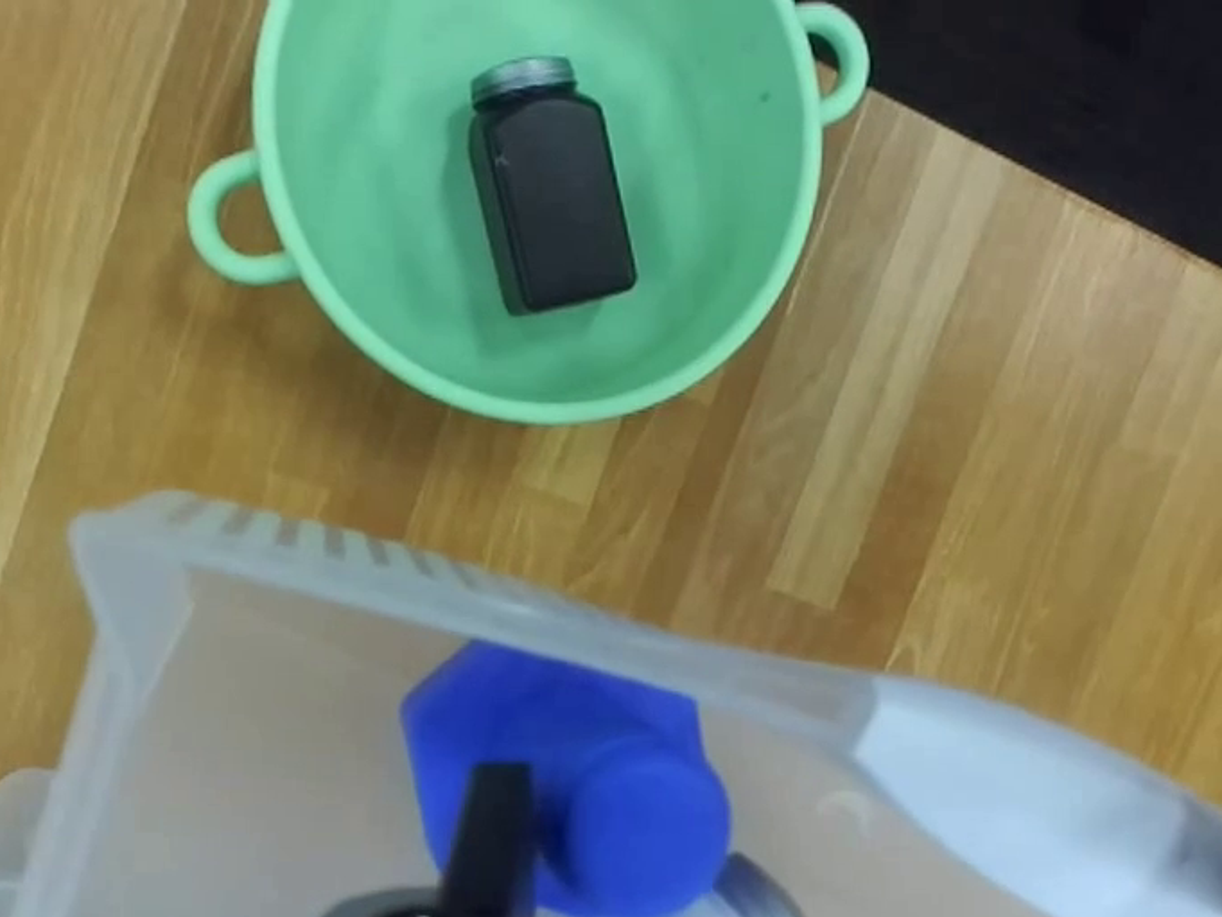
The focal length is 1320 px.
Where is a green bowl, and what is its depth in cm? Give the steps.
Pixel: (365, 196)
Opposite edges: (187, 213), (813, 213)
Size in pixels = 813 − 187 = 626 px
Real size ≈ 17.3 cm
Distance from the camera = focal length × real size ÷ size in pixels = 1320 × 17.3 ÷ 626 = 36.5 cm
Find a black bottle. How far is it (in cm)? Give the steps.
Pixel: (555, 196)
Opposite edges: (480, 197), (615, 168)
Size in pixels = √((615 − 480)² + (197 − 168)²) = 138 px
Real size ≈ 4.0 cm
Distance from the camera = focal length × real size ÷ size in pixels = 1320 × 4.0 ÷ 138 = 38.3 cm
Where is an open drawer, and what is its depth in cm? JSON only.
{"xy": [275, 765], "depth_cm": 20.1}
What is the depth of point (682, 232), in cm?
42.4
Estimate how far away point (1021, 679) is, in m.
0.49
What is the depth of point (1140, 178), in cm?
132.8
